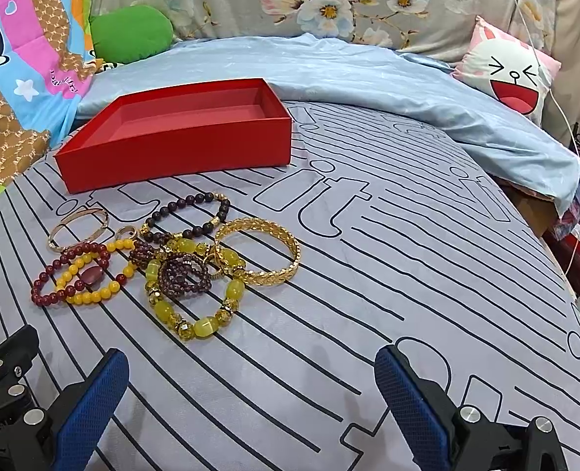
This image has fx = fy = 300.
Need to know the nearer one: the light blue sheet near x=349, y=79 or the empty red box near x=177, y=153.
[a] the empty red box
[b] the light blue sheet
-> a
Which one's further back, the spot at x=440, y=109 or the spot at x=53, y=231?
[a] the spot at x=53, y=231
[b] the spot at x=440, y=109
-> b
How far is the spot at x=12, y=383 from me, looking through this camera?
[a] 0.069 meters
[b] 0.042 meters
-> a
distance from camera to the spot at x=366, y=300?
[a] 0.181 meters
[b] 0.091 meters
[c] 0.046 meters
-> a
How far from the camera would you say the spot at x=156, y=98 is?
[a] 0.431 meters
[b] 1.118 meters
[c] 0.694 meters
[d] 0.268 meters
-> a
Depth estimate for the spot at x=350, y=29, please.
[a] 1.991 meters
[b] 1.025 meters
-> b
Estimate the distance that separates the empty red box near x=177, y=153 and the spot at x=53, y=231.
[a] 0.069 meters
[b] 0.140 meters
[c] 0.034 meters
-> b
